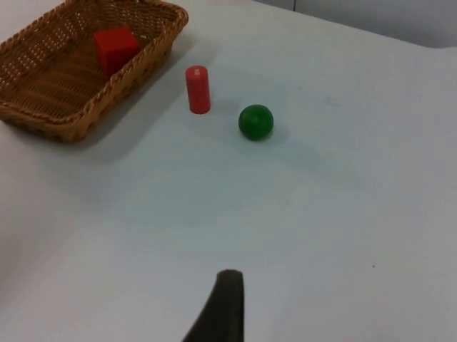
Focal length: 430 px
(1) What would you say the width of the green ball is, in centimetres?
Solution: 4.3
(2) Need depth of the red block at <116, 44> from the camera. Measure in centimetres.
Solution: 60.3
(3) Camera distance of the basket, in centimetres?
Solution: 62.5
